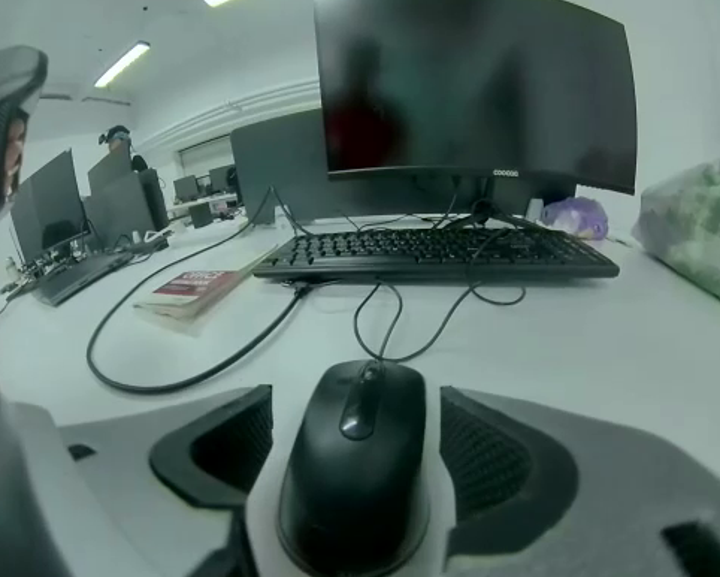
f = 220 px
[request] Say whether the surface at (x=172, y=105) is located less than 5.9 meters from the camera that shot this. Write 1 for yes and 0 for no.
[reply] 1
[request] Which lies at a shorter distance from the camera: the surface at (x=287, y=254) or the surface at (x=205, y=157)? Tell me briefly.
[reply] The surface at (x=287, y=254), by the look of it.
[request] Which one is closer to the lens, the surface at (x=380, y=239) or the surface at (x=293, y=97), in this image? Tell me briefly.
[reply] Should be the surface at (x=380, y=239).
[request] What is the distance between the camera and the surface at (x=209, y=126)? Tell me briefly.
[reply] Somewhere near 2.79 meters.
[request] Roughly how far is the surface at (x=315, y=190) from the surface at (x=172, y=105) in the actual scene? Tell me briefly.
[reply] My estimate is 4.61 meters.
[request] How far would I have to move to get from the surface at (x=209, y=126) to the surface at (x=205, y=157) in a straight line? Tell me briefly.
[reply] About 0.77 meters, straight-line.
